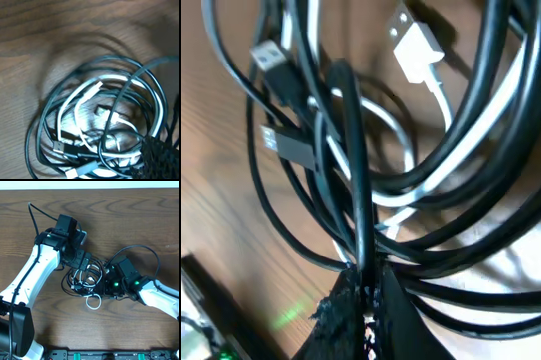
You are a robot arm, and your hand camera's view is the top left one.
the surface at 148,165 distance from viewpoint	9.2 centimeters
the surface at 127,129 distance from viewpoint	22.1 centimeters
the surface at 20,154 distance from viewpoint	19.4 centimeters
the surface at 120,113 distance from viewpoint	21.5 centimeters
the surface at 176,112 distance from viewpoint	23.3 centimeters
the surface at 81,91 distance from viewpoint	19.7 centimeters
